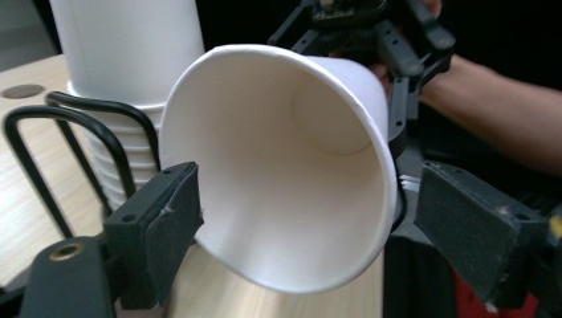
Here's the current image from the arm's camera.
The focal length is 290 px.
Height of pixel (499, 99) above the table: 4.3 inches
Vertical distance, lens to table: 8.2 inches
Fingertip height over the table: 5.3 inches
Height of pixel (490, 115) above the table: 3.7 inches
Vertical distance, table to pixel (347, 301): 0.0 inches
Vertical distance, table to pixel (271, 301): 0.0 inches
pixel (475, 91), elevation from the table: 4.5 inches
